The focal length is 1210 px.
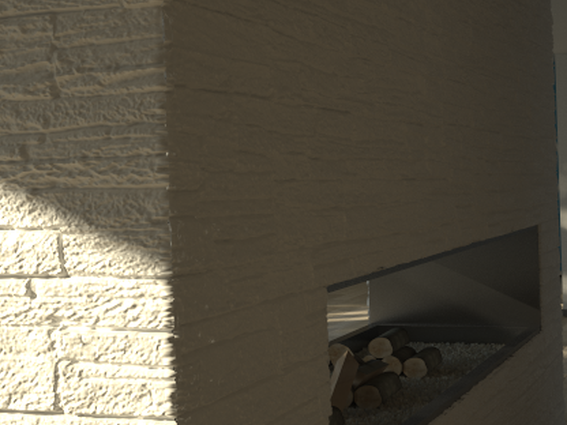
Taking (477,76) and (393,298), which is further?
(393,298)

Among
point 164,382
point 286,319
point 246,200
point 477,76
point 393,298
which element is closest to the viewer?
point 164,382

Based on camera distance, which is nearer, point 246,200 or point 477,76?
point 246,200

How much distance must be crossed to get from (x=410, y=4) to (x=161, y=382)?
149 cm

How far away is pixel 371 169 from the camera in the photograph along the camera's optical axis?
254cm

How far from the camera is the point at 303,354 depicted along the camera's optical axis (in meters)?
2.11

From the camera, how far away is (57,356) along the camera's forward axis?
5.59ft

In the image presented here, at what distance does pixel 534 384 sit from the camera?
4.43 m

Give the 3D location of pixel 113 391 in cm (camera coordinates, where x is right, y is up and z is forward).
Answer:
(-24, -25, 167)

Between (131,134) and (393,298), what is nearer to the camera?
(131,134)

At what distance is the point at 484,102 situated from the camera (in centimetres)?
370

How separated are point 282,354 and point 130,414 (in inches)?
15.9

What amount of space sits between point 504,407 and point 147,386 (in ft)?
7.96

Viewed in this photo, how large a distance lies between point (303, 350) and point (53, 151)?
2.09 feet

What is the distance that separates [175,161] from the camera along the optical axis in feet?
5.40

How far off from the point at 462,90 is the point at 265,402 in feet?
5.56

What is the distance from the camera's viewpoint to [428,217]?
9.79 feet

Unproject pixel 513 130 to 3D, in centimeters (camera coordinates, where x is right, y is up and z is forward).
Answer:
(78, 28, 413)

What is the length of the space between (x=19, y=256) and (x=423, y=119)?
4.80 ft

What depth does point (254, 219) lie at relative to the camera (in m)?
1.91

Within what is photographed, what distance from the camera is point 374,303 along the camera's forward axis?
4899mm

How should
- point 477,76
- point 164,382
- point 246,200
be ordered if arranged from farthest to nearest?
1. point 477,76
2. point 246,200
3. point 164,382

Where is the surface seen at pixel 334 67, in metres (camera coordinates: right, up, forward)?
(0.10, 0.28, 2.33)
